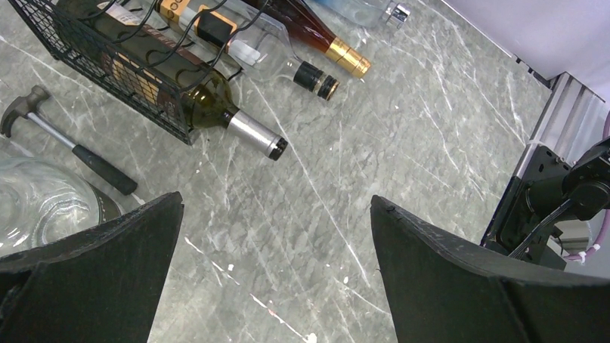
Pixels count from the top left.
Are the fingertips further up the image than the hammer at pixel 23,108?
No
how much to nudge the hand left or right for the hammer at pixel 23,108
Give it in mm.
295 mm to the left
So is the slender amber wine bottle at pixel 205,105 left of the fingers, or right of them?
Left
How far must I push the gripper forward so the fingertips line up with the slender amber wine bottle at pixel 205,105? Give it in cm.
About 19.6 cm
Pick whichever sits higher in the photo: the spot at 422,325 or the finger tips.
The finger tips
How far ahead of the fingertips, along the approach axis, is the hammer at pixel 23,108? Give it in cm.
About 19.5 cm
